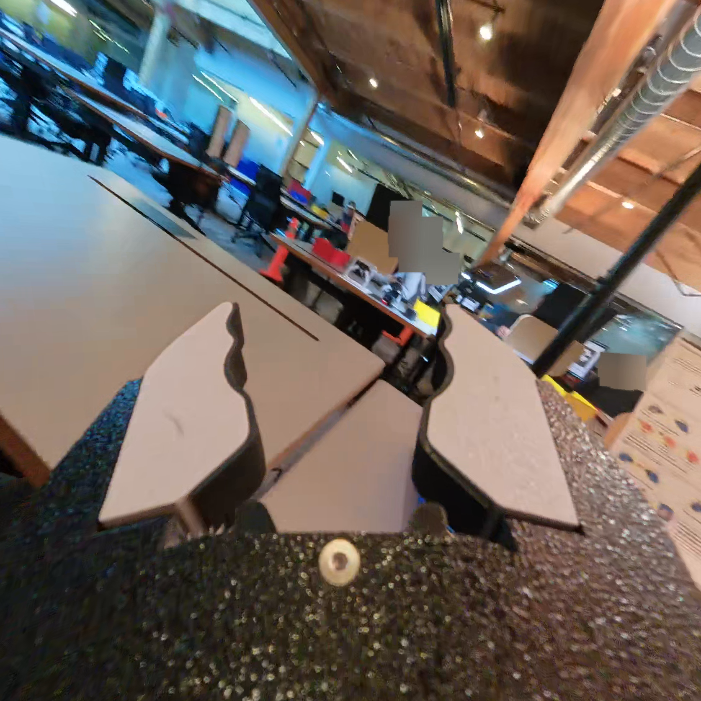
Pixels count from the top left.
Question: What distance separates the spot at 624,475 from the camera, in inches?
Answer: 2.7 inches

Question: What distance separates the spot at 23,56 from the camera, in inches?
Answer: 111.0 inches

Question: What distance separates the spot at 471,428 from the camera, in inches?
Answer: 3.0 inches

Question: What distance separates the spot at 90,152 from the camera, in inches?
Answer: 117.9 inches

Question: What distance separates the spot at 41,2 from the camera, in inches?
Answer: 158.5 inches

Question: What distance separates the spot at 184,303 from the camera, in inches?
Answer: 24.9 inches

